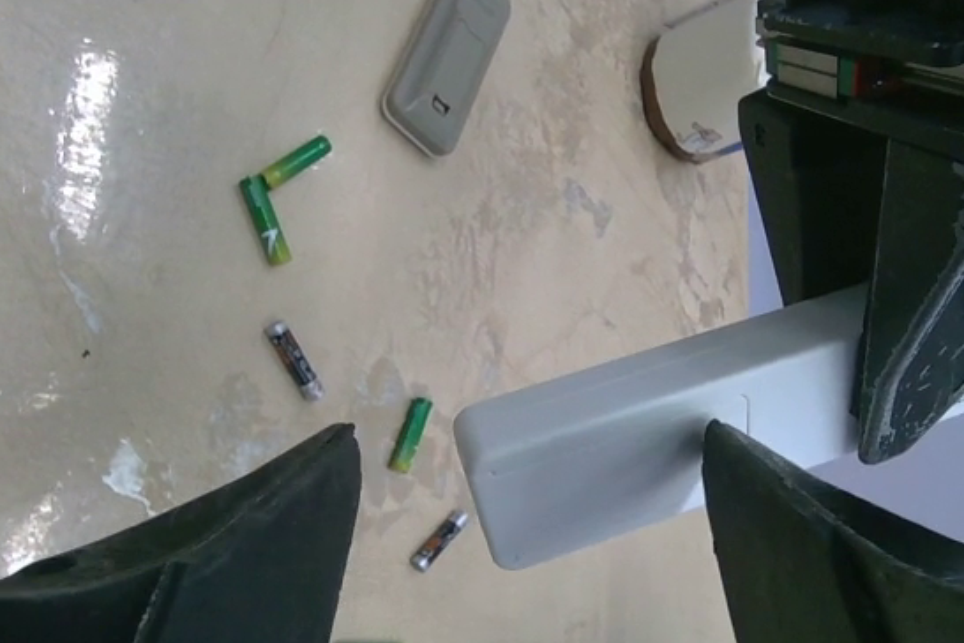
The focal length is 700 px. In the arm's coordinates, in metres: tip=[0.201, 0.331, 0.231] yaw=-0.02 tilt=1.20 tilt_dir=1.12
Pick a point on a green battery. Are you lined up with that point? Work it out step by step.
Green battery: pixel (410, 435)
Where the gripper would land, going straight down: (530, 436)
Error right in the image ≈ 0.127 m (measured in the arm's xy plane; from this camera angle, the point appears left of the landing spot)
Error up in the image ≈ 0.005 m
Image right, in the arm's axes = (cos(yaw), sin(yaw)) = (cos(-0.02), sin(-0.02)) = (1.000, -0.020)
Image up, in the arm's axes = (-sin(yaw), cos(yaw)) = (0.020, 1.000)
Move = error right * image right + error up * image up = 0.127 * (1.000, -0.020) + 0.005 * (0.020, 1.000) = (0.127, 0.002) m
Target = tip + move = (0.201, 0.331) + (0.127, 0.002) = (0.328, 0.333) m
Length of the move = sqrt(0.127^2 + 0.002^2) = 0.127 m
Lined up (within 0.02 m)? 0.127 >= 0.02, so no
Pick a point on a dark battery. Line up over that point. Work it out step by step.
Dark battery: pixel (278, 332)
Where the gripper would land, going straight down: (530, 436)
Error right in the image ≈ 0.046 m (measured in the arm's xy plane; from this camera angle, the point appears left of the landing spot)
Error up in the image ≈ 0.052 m
Image right, in the arm's axes = (cos(yaw), sin(yaw)) = (cos(-0.02), sin(-0.02)) = (1.000, -0.020)
Image up, in the arm's axes = (-sin(yaw), cos(yaw)) = (0.020, 1.000)
Move = error right * image right + error up * image up = 0.046 * (1.000, -0.020) + 0.052 * (0.020, 1.000) = (0.047, 0.051) m
Target = tip + move = (0.201, 0.331) + (0.047, 0.051) = (0.248, 0.382) m
Length of the move = sqrt(0.047^2 + 0.051^2) = 0.069 m
Already lined up (within 0.02 m)? 0.069 >= 0.02, so no
